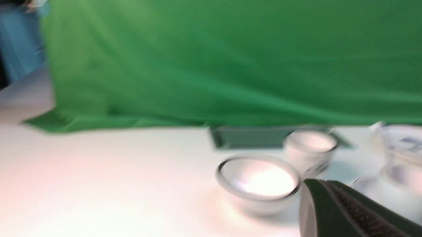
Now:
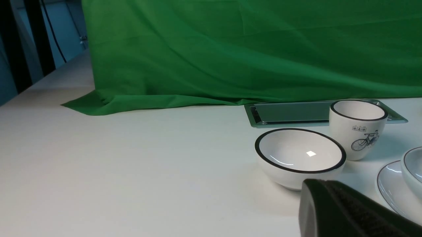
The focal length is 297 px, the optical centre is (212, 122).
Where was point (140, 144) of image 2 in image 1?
[102, 168]
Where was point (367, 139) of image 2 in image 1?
[319, 168]
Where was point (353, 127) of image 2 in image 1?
[306, 158]
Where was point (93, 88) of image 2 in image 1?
[54, 105]
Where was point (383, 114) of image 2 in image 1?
[334, 144]
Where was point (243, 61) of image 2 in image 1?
[207, 86]
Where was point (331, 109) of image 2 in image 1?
[286, 139]
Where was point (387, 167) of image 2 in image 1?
hidden
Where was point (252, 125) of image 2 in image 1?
[214, 149]
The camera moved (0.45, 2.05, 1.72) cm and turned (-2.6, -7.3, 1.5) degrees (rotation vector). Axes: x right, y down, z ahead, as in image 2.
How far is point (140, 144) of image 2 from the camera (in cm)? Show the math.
Same point in image 1: (102, 168)
Lens distortion: small
With the camera's turn undone = (102, 168) rotated by (2.6, 7.3, -1.5) degrees = (145, 155)
Shift in y = 155 - 144 = 11 px
Pixels from centre = 155 - 122 = 33 px
Depth = (focal length * move down - pixels from centre * move ahead) / shift = (297 * 2.05 - 33 * 1.72) / 11 = (608.85 - 56.76) / 11 = 552.09 / 11 = 50.2 cm
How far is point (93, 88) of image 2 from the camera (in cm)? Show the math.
Same point in image 1: (54, 105)
Lens distortion: small
With the camera's turn undone = (54, 105) rotated by (2.6, 7.3, -1.5) degrees = (99, 96)
Shift in y = 96 - 88 = 8 px, too small to triangulate
Estimated depth ~ 74.4 cm
